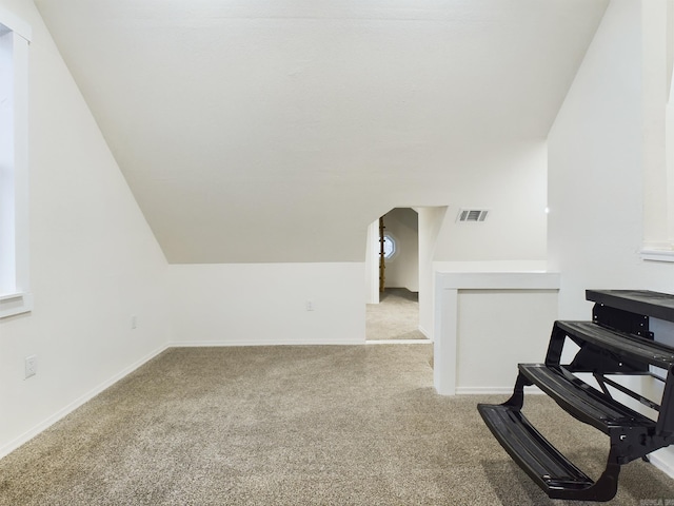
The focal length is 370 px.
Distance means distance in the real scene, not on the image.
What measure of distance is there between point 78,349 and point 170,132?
1.68 metres

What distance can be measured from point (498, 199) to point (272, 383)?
265cm

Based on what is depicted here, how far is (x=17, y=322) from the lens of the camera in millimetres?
2035

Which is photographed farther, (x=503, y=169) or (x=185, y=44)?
(x=503, y=169)

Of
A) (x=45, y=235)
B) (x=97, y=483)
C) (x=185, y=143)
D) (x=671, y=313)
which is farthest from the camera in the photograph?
(x=185, y=143)

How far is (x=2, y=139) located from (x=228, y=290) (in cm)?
232

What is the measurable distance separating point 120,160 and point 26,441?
205cm

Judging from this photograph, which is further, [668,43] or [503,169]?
[503,169]

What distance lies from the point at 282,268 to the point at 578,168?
2787 mm

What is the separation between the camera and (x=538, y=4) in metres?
2.17

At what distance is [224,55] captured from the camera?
93.8 inches

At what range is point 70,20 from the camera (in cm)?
225

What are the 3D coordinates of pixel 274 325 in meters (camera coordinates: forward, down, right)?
(4.00, 0.78, -0.68)

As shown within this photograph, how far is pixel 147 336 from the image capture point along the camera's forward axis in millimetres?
3516

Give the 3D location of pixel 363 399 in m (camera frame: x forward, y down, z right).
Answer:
(2.57, 1.02, 0.19)

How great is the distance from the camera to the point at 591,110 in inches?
90.0

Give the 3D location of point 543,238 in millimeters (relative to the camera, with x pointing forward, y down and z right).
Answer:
(3938, -152, 2215)

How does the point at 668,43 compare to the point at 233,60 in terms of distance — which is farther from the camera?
the point at 233,60

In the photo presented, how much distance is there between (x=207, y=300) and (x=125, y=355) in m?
1.01

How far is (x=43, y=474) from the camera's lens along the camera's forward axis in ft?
5.70

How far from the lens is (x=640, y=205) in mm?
1894

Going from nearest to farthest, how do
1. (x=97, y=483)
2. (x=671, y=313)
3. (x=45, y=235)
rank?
(x=671, y=313) < (x=97, y=483) < (x=45, y=235)

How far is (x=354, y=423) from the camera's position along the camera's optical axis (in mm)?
2227
